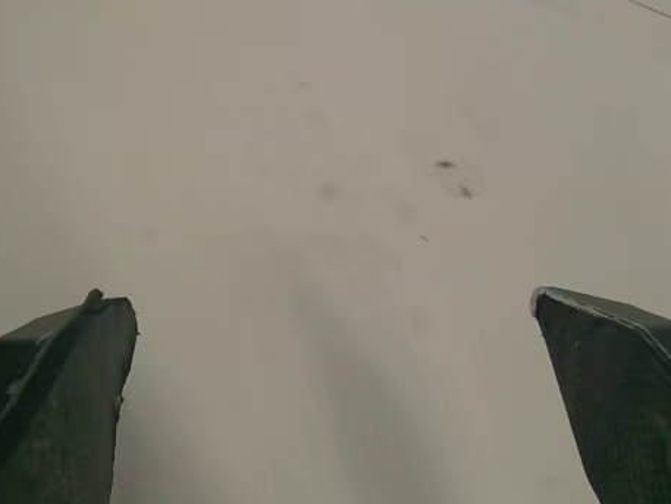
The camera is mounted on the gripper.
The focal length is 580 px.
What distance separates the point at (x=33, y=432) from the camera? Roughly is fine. It's roughly 6 cm from the lens.
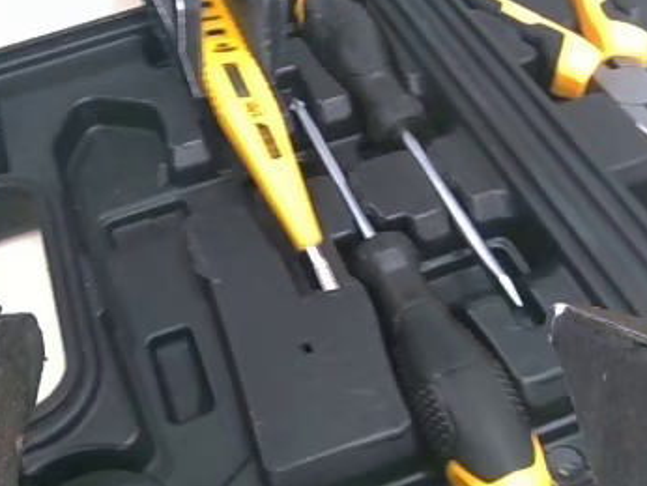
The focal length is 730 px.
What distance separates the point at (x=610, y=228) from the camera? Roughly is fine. It's roughly 21 cm from the lens.
